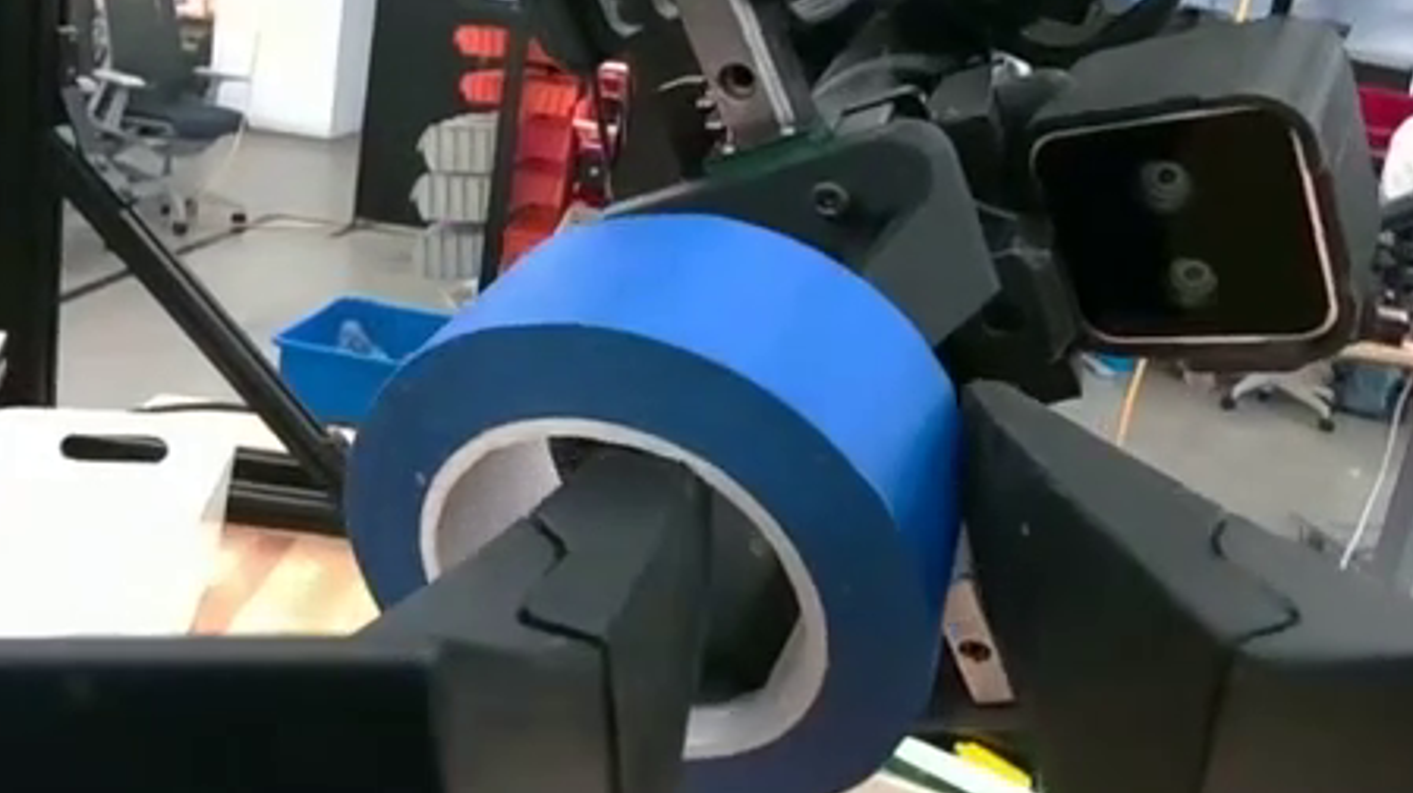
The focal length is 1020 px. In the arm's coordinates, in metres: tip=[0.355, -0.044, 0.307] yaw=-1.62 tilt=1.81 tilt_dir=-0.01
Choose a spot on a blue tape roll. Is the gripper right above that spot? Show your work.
Blue tape roll: pixel (678, 338)
Spot straight below the gripper: (833, 422)
Gap right in the image ≈ -0.017 m
Gap up in the image ≈ -0.021 m (measured in the arm's xy plane; from this camera angle, the point appears above the landing spot)
Image right, in the arm's axes = (cos(yaw), sin(yaw)) = (cos(-1.62), sin(-1.62)) = (-0.049, -0.999)
Image up, in the arm's axes = (-sin(yaw), cos(yaw)) = (0.999, -0.049)
Move = gap right × image right + gap up × image up = -0.017 × (-0.049, -0.999) + (-0.021) × (0.999, -0.049) = (-0.020, 0.018) m
Target = tip + move = (0.355, -0.044) + (-0.020, 0.018) = (0.335, -0.026) m
Distance to move = √((-0.020)² + 0.018²) = 0.027 m
Lined up (within 0.02 m)? 0.027 ≥ 0.02, so no
